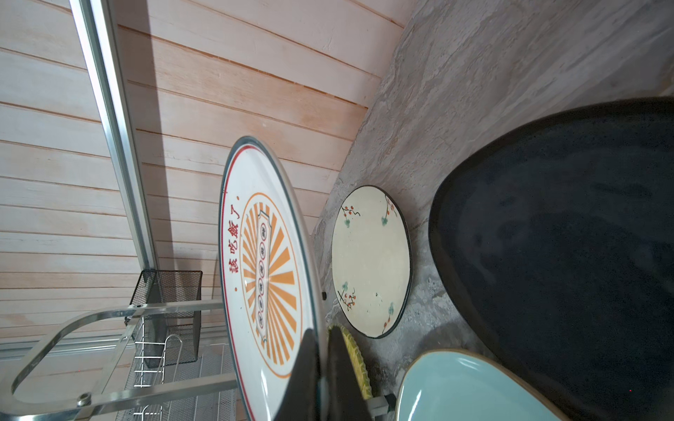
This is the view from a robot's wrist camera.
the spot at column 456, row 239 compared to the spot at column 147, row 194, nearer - the spot at column 456, row 239
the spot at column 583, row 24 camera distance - 16.0 centimetres
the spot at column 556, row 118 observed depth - 15.5 centimetres
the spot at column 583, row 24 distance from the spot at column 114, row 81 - 46.7 centimetres
